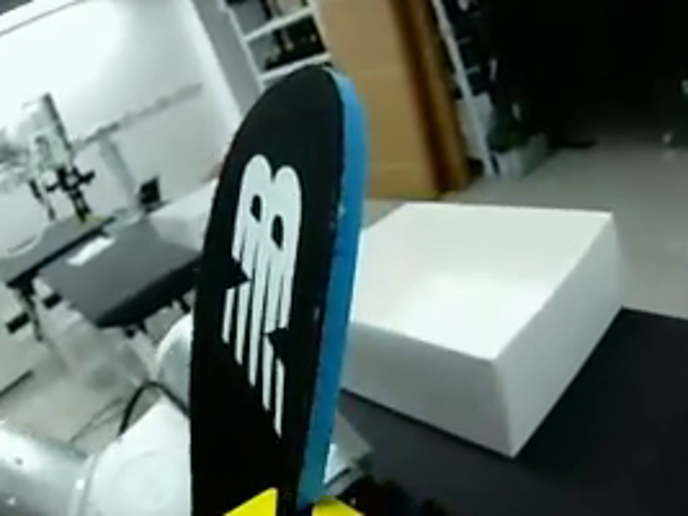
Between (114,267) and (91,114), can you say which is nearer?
(114,267)

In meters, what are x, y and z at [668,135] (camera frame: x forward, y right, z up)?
(3.201, 2.224, 0.865)

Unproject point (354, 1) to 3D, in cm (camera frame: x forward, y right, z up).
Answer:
(337.9, 9.4, 171.7)

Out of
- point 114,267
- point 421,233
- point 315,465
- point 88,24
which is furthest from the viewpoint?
point 88,24

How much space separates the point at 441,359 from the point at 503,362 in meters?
0.071

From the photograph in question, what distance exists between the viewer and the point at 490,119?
3.552 metres

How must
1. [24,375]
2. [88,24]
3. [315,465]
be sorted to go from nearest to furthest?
[315,465]
[24,375]
[88,24]

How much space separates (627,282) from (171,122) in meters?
3.930

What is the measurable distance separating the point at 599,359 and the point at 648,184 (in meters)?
2.595

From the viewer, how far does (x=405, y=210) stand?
89.5 centimetres

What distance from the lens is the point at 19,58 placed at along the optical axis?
3826 millimetres

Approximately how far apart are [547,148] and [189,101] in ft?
10.077

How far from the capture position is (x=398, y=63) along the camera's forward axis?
3.330 metres

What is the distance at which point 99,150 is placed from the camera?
3.708m

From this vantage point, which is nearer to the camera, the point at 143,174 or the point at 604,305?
the point at 604,305

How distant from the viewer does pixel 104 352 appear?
3094mm

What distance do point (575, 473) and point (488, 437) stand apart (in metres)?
0.106

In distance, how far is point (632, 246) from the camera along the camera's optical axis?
2280 mm

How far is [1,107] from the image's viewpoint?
3.790 m

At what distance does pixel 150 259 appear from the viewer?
67.43 inches

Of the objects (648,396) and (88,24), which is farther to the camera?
(88,24)

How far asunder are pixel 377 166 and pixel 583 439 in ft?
11.344

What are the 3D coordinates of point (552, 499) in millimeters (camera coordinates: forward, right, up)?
(472, 210, -231)
